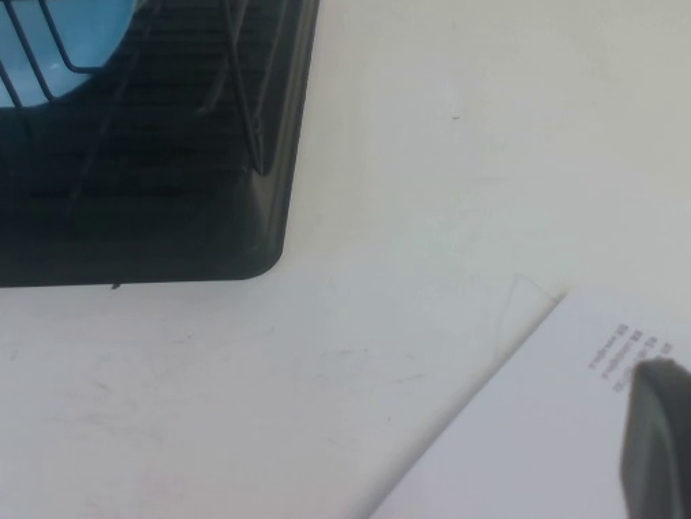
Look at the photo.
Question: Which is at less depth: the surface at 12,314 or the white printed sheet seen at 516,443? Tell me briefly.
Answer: Looks like the white printed sheet seen at 516,443.

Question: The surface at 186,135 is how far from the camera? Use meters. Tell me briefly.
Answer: Maybe 0.356 meters.

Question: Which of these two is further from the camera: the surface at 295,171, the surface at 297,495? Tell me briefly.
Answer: the surface at 295,171

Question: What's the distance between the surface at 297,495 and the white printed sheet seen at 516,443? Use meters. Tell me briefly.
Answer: Estimated: 0.069 meters.

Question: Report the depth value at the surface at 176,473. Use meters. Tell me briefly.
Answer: Maybe 0.260 meters.

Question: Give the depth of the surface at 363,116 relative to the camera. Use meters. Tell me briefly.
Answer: Looks like 0.417 meters.

